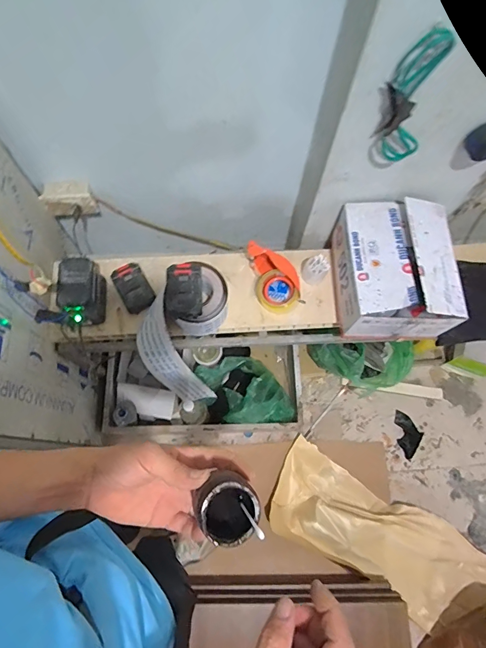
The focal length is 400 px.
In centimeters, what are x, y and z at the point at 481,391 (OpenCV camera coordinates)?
(87.7, 24.8, 145.5)

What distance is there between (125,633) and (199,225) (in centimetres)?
95.5

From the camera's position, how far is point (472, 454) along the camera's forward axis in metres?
1.394

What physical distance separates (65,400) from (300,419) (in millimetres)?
686

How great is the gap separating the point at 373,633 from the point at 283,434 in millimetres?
578

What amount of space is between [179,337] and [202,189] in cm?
38.2

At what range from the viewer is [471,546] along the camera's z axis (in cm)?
129.4

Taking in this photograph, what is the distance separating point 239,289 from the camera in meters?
0.985

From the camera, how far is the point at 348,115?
0.671m

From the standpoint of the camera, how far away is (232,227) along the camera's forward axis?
1163 millimetres

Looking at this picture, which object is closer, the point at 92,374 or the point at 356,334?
the point at 356,334

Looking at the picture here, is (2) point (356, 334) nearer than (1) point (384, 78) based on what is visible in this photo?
No

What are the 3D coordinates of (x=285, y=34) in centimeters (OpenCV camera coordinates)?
(7.0, -48.3, 66.0)

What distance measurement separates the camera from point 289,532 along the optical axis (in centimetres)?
122.7

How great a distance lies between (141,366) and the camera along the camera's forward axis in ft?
4.659

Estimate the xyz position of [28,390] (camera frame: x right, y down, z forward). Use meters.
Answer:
(-0.442, 0.138, 0.817)

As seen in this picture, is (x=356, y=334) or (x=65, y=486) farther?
(x=356, y=334)

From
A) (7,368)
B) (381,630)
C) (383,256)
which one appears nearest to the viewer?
(7,368)

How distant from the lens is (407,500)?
4.298ft

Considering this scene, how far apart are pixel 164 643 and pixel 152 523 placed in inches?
6.58

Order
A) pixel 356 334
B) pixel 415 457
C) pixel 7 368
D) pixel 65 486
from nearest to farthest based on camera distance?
pixel 65 486
pixel 7 368
pixel 356 334
pixel 415 457

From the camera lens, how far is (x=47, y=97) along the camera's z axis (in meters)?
0.762

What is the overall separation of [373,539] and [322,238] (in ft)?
3.150
